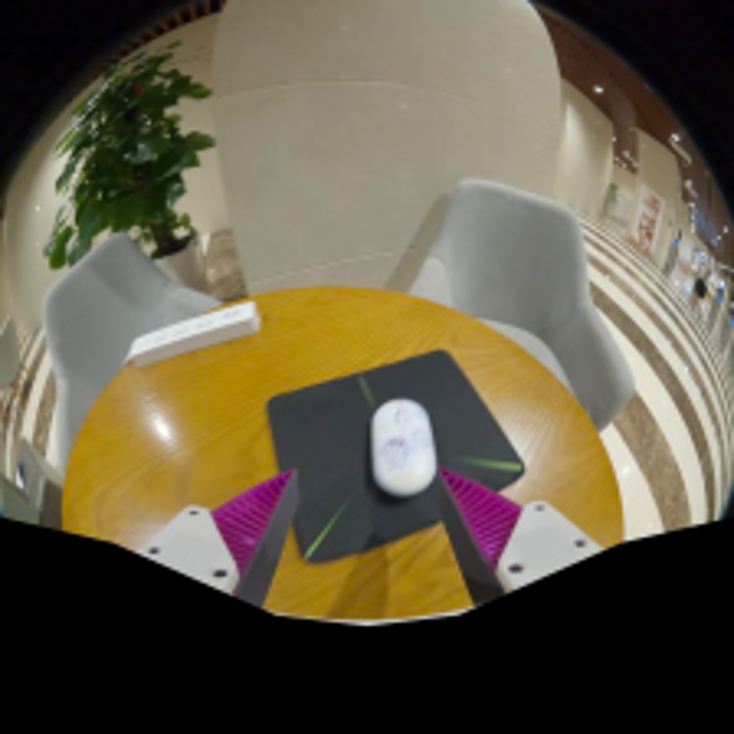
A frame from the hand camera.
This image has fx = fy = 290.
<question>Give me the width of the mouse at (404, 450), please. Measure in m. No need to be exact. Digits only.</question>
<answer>0.06</answer>
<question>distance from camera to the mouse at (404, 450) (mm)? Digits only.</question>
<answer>256</answer>
